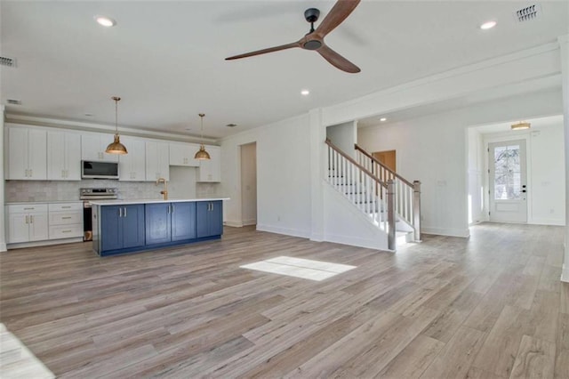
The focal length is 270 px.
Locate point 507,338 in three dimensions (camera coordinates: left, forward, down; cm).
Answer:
(-162, 196, 108)

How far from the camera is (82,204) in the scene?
20.0 feet

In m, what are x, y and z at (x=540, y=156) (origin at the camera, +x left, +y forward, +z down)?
(-7.29, 7.71, -0.95)

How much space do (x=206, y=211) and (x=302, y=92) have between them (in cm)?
312

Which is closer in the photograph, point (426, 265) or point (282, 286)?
point (282, 286)

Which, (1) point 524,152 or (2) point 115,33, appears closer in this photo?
(2) point 115,33

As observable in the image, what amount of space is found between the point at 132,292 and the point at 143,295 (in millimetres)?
196

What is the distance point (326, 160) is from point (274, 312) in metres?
3.95

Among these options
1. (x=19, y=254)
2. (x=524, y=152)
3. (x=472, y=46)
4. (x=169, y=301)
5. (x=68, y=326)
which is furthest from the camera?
(x=524, y=152)

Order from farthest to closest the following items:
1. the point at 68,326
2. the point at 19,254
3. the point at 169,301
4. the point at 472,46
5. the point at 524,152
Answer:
the point at 524,152
the point at 19,254
the point at 472,46
the point at 169,301
the point at 68,326

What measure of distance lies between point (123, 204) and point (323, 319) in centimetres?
405

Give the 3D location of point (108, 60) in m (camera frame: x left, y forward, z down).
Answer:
(2.26, 3.46, -1.65)

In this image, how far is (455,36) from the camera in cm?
305

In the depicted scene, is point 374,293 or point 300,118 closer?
point 374,293

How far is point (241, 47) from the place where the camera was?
3.24 metres

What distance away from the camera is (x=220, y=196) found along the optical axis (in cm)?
890

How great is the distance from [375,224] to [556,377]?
11.3ft

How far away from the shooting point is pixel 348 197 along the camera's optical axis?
538 centimetres

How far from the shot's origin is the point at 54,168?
19.5 ft

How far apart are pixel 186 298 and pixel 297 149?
4355 mm

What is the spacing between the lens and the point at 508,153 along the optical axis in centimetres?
832

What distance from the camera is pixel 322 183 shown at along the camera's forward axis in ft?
18.9

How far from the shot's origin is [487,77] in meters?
3.64
